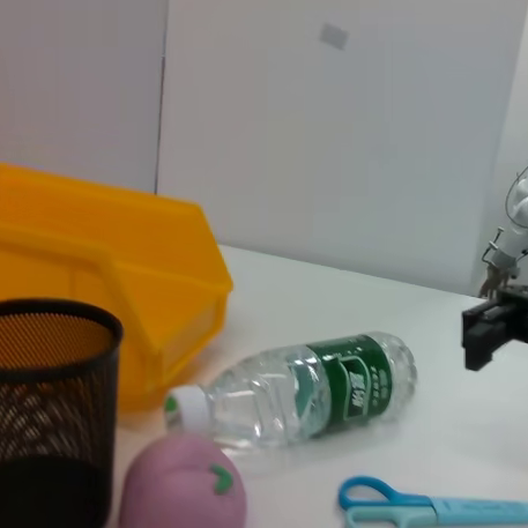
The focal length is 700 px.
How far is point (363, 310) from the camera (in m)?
0.72
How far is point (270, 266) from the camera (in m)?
0.81
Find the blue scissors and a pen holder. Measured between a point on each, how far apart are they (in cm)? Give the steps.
Blue scissors: pixel (404, 510), depth ≈ 40.5 cm
Pen holder: pixel (43, 355), depth ≈ 38.4 cm
Difference in the image plane ≈ 21.8 cm
Depth difference = 40.5 − 38.4 = 2.1 cm
Total distance = √(difference in the image plane² + depth difference²) = √(21.8² + 2.1²) = 21.9 cm
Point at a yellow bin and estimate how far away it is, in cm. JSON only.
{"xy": [133, 253], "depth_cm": 56.7}
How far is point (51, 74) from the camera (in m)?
0.69
